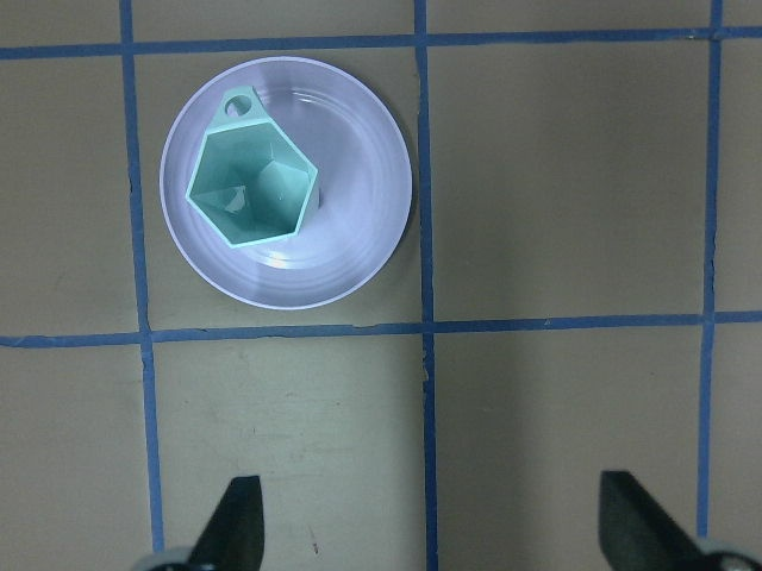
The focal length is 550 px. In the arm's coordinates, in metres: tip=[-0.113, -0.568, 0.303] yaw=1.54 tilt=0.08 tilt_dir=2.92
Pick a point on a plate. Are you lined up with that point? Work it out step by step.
Plate: pixel (329, 113)
Spot straight below the gripper: (396, 341)
Gap right in the picture ≈ -0.052 m
Gap up in the picture ≈ 0.190 m
Picture right, in the arm's axes = (cos(yaw), sin(yaw)) = (cos(1.54), sin(1.54)) = (0.031, 1.000)
Picture up, in the arm's axes = (-sin(yaw), cos(yaw)) = (-1.000, 0.031)
Move = gap right * picture right + gap up * picture up = -0.052 * (0.031, 1.000) + 0.190 * (-1.000, 0.031) = (-0.192, -0.046) m
New position = tip + move = (-0.113, -0.568) + (-0.192, -0.046) = (-0.305, -0.614) m
Length of the move = sqrt((-0.192)^2 + (-0.046)^2) = 0.197 m
Lined up (within 0.02 m)? 0.197 >= 0.02, so no
